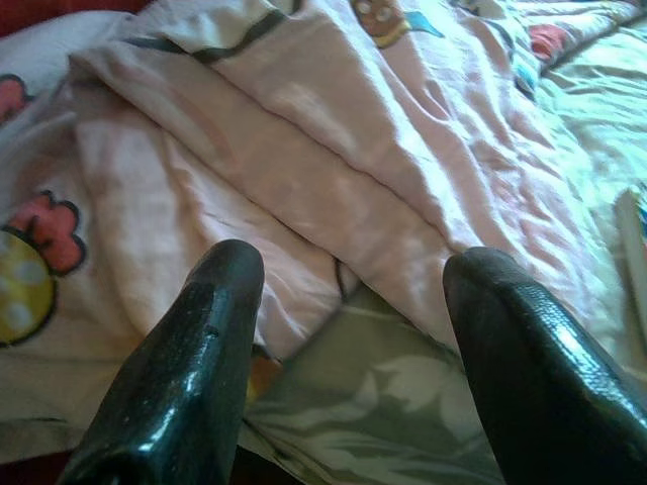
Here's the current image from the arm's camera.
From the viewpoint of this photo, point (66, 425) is 256 mm away.
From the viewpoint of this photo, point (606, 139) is 408 mm away.
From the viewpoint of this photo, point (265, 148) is 251 mm away.
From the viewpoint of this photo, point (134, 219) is 225 mm away.
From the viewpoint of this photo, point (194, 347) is 60 mm away.
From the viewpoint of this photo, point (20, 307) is 221 mm away.
